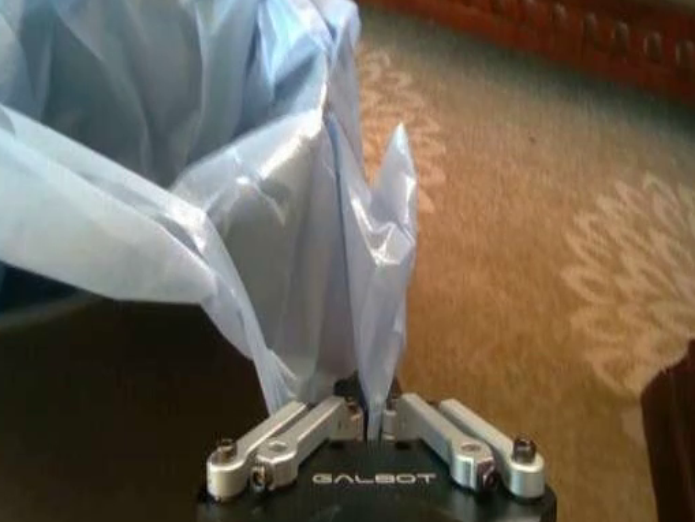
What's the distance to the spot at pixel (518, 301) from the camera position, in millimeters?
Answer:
The spot at pixel (518, 301) sits about 486 mm away.
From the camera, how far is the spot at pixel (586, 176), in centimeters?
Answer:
I'd say 61.9 cm.
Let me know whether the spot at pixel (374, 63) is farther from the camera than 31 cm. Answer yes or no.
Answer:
Yes
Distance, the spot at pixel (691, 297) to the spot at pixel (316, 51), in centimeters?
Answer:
About 53.1 cm apart.
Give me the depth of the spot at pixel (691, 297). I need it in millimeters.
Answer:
The spot at pixel (691, 297) sits about 520 mm away.
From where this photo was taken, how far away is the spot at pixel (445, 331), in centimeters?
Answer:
Looks like 45.4 cm.
